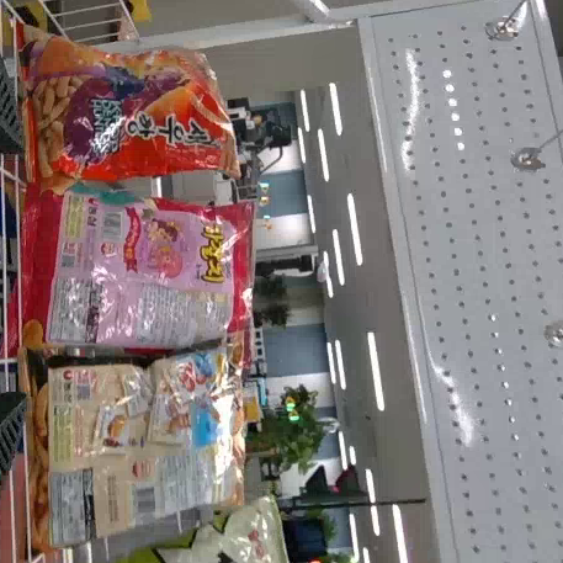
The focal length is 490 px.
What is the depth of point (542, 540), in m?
0.41
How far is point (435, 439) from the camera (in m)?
0.43
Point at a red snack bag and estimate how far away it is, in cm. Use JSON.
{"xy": [127, 272], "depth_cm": 44.1}
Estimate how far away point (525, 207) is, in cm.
46.0
